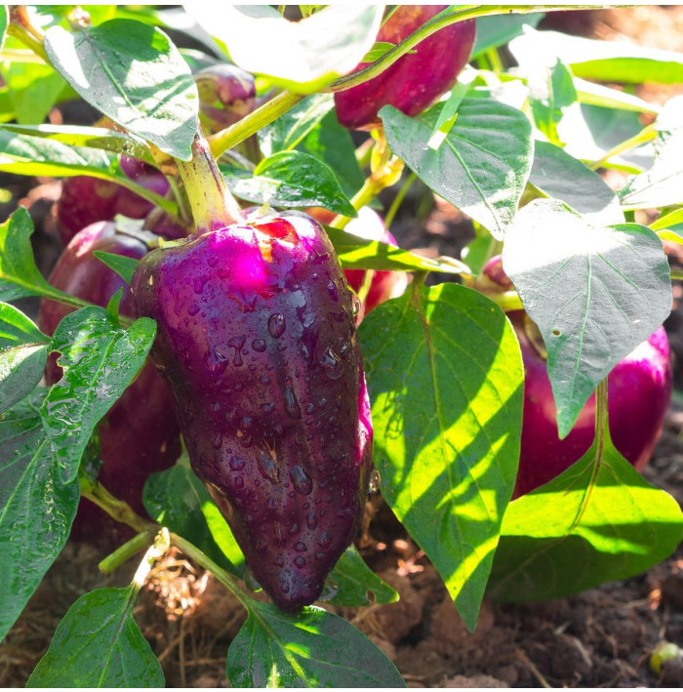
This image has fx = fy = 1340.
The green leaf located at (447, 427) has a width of 4.2 centimeters.
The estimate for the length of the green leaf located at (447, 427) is 10.1 centimeters.
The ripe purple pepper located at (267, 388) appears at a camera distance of 35.5 centimeters.
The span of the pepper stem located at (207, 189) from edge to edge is 1.1 centimeters.
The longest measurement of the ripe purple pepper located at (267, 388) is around 12.4 centimeters.
